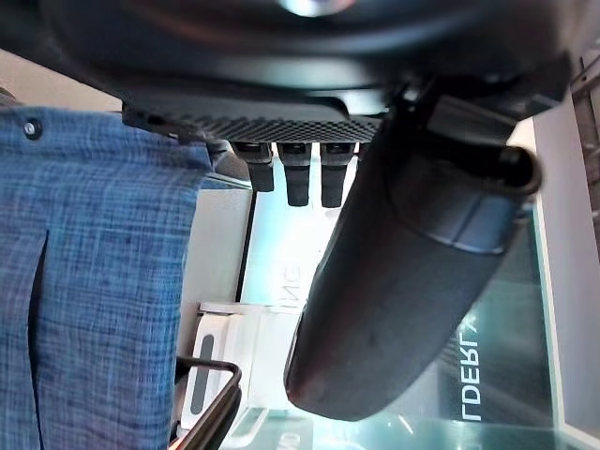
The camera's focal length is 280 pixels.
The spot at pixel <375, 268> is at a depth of 0.060 m.
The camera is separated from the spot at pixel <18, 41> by 0.079 m.
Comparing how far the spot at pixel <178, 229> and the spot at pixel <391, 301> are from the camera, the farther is the spot at pixel <178, 229>.
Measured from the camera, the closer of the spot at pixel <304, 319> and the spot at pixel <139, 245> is the spot at pixel <304, 319>.
